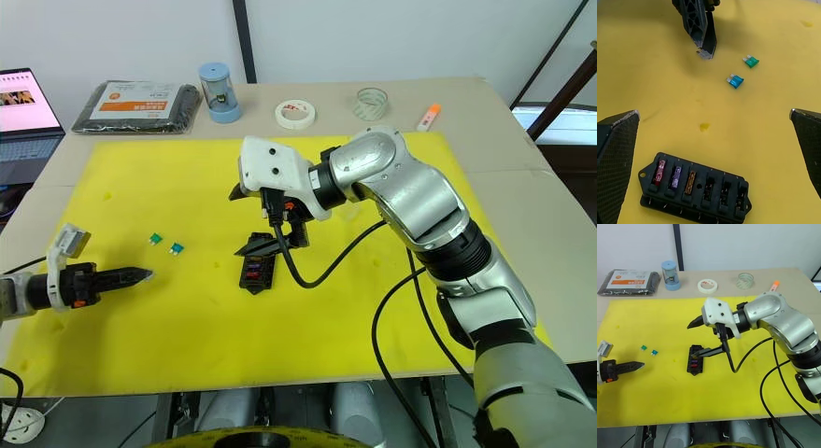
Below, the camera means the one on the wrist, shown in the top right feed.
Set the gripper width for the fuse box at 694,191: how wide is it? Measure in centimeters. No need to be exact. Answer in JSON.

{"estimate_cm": 5}

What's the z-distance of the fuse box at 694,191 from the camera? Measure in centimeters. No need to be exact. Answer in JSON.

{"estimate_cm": 19}

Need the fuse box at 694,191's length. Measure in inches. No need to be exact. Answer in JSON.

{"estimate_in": 4}

